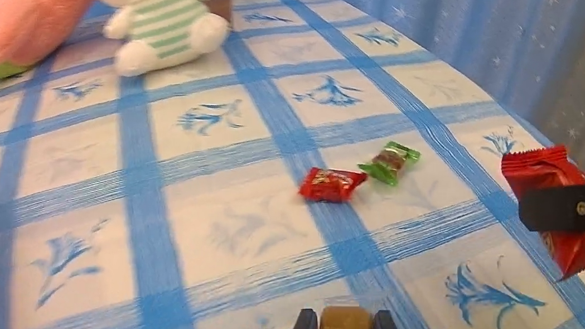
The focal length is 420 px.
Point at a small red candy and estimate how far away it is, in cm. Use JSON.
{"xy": [332, 184], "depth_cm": 26.8}
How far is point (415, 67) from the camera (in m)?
0.429
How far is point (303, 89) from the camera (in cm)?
36.6
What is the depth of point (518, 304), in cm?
23.6
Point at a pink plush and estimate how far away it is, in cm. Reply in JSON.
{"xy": [30, 15], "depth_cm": 30.9}
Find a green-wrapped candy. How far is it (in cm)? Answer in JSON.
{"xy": [391, 160], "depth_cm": 29.5}
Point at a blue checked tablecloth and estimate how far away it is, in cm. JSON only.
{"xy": [164, 211], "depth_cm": 25.2}
